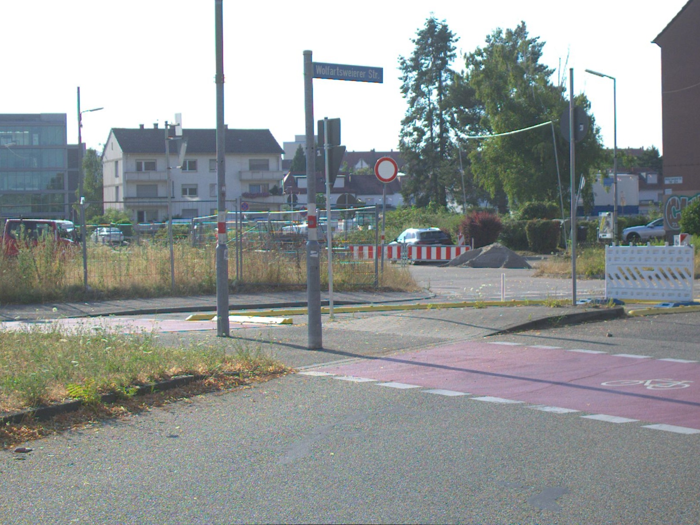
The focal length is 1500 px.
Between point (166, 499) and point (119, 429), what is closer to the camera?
point (166, 499)

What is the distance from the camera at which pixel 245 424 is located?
37.0 ft

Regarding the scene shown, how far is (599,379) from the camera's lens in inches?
561

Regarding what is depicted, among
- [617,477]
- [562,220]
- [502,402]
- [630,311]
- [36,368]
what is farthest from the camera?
[562,220]

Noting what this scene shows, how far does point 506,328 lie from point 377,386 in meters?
6.84

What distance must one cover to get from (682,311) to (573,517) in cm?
1581

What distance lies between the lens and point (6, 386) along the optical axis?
11793 millimetres

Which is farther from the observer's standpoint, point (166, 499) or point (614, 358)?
point (614, 358)

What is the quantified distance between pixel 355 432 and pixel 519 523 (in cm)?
326

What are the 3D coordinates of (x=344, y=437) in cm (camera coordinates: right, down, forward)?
(-4, 123, 1059)

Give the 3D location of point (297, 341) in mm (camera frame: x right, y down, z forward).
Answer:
(-659, 982, 18883)

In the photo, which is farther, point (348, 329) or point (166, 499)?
point (348, 329)

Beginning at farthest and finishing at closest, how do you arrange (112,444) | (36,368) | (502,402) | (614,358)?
1. (614,358)
2. (36,368)
3. (502,402)
4. (112,444)

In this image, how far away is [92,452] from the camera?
9.90 meters

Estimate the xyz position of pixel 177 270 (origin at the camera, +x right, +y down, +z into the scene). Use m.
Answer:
(-3.61, 0.17, 31.39)

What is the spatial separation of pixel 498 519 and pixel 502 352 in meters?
9.30

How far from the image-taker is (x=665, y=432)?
10.9 metres

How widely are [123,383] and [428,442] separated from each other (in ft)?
10.8

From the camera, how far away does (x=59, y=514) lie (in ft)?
25.8

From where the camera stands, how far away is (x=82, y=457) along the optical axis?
383 inches

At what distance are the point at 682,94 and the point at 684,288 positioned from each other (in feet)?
136

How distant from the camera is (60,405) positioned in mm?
11391

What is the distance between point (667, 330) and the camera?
781 inches
